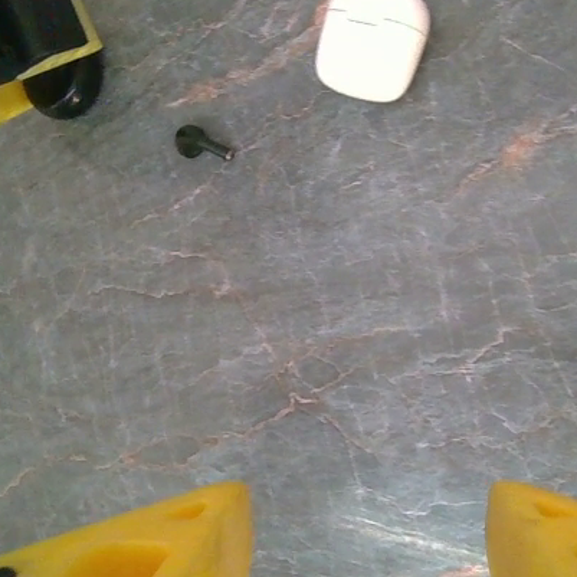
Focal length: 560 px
Q1. would 14 in of forward travel leave the gripper short of the black case at (x=66, y=88)
Answer yes or no.
A1. No.

Q2. Is the black case at (x=66, y=88) sitting left or right of the fingertips?
A2. The black case at (x=66, y=88)? left.

Q3. Operator here: in the gripper camera, should I jog up or down to aim at the earbud?
A3. It's up.

Q4. I need to know whether the white case at (x=373, y=39) is less than 3 in from the hand's fingertips. Answer yes or no.
A4. No.

